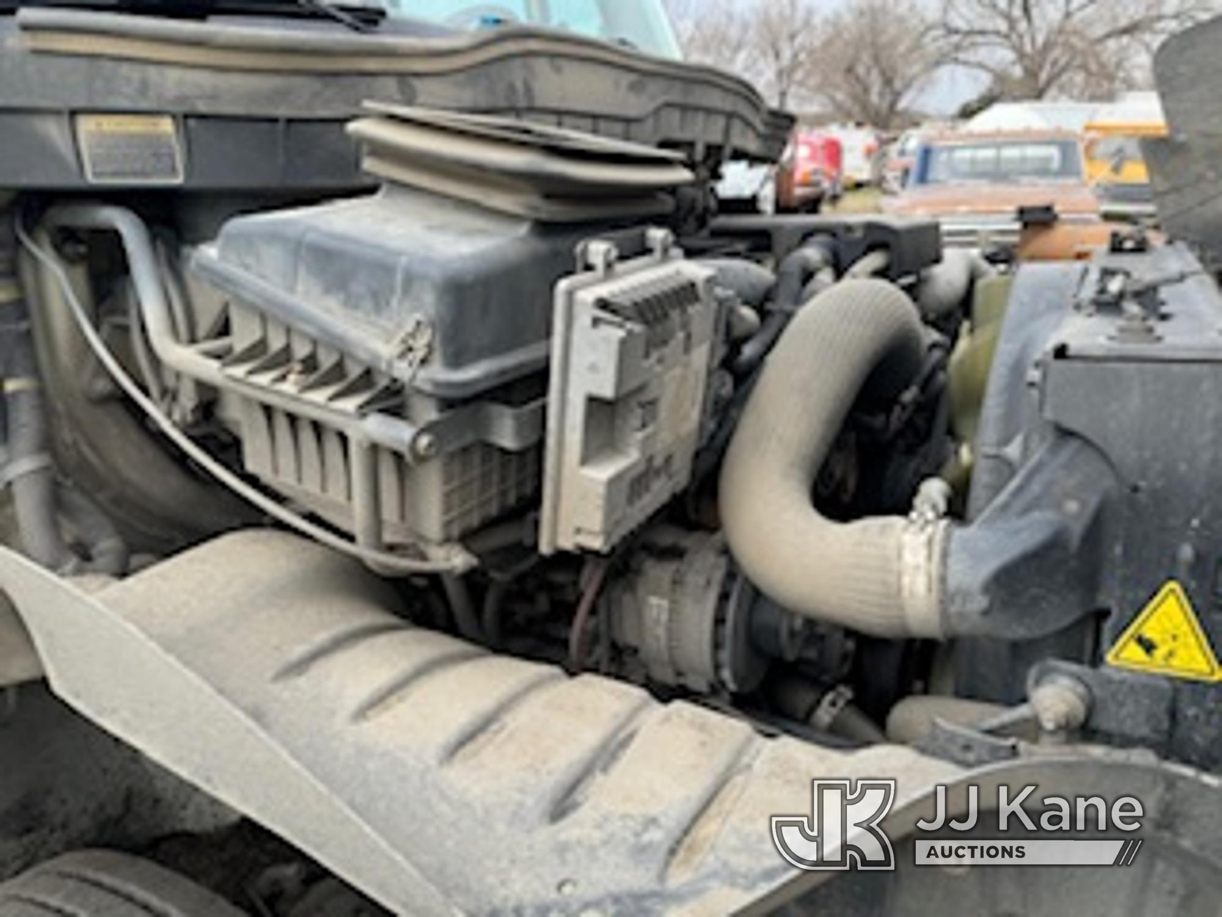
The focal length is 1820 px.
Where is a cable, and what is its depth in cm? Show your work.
Pixel: (210, 461)
Endpoints: (16, 226), (459, 571)
Span in the image = sqrt((459 - 16)^2 + (571 - 226)^2) = 561 px
Actual span ≈ 81.4 cm
Depth = focal length * actual span / span in the image = 1820 * 81.4 / 561 = 264.1 cm
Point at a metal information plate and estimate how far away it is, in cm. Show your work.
Pixel: (129, 149)
Endpoints: (77, 140), (182, 156)
Span in the image = sqrt((182 - 77)^2 + (156 - 140)^2) = 106 px
Actual span ≈ 15.3 cm
Depth = focal length * actual span / span in the image = 1820 * 15.3 / 106 = 262.7 cm
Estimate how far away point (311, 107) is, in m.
2.749
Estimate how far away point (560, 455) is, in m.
2.526
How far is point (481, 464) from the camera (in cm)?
259.6
